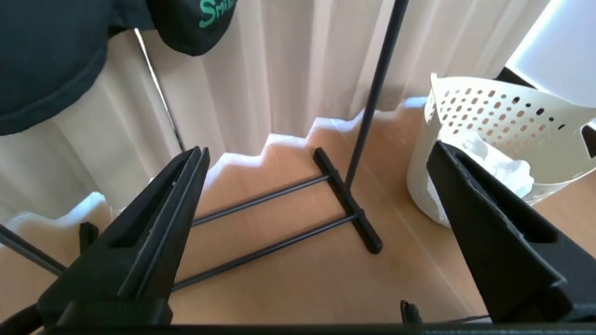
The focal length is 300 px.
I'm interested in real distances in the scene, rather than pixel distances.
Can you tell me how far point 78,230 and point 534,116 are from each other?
1.407m

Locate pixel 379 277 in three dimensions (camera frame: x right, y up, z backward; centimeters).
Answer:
(23.9, -31.2, -84.9)

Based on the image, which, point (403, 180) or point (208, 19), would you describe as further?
point (403, 180)

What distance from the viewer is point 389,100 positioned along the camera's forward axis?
1.206 metres

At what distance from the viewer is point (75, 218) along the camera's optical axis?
3.101 feet

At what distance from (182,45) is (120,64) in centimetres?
30.5

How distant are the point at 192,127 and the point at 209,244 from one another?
0.346m

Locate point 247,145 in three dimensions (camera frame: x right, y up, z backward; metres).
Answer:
(-0.158, 0.070, -1.043)

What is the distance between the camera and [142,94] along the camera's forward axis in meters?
0.704

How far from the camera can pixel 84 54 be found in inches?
11.31

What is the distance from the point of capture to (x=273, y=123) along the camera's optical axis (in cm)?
108.4

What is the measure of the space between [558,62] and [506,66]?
0.210 m

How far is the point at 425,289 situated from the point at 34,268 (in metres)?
1.088

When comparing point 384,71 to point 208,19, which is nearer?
point 208,19

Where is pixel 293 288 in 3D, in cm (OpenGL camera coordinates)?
(0.0, -33.1, -82.8)

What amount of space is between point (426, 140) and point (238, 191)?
59.8cm

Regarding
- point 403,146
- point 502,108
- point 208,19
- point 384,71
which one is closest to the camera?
point 208,19

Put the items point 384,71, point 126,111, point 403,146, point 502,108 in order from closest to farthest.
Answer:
point 384,71 < point 126,111 < point 502,108 < point 403,146

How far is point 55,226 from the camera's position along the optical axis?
3.041ft

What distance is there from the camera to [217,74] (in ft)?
2.671

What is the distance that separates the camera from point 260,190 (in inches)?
40.43

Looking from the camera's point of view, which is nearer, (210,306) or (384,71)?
(384,71)

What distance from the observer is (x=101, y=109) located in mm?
718
